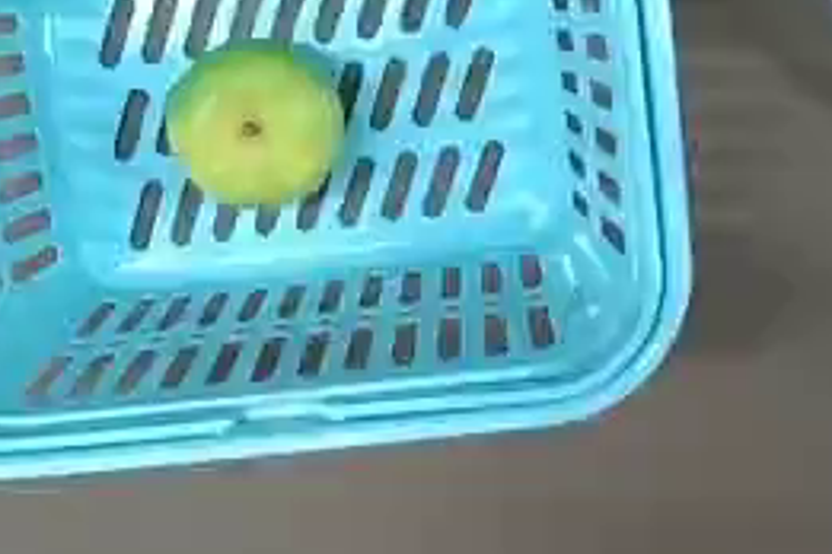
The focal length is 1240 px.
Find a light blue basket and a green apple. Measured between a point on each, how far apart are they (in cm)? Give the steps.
Light blue basket: pixel (52, 310), depth ≈ 58.9 cm
Green apple: pixel (259, 125), depth ≈ 56.1 cm
Offset in the image plane ≈ 13.4 cm
Depth offset = 58.9 − 56.1 = 2.8 cm
Straight-line distance = √(offset in the image plane² + depth offset²) = √(13.4² + 2.8²) = 13.7 cm
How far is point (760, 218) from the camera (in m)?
0.631
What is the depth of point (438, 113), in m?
0.625
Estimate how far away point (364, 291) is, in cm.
59.2
